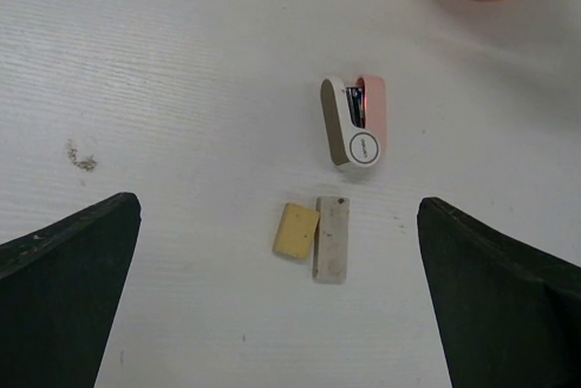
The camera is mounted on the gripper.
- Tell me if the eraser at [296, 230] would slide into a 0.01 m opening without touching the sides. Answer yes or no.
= no
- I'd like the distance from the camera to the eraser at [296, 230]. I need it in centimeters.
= 29.4
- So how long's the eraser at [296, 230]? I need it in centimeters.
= 3.4
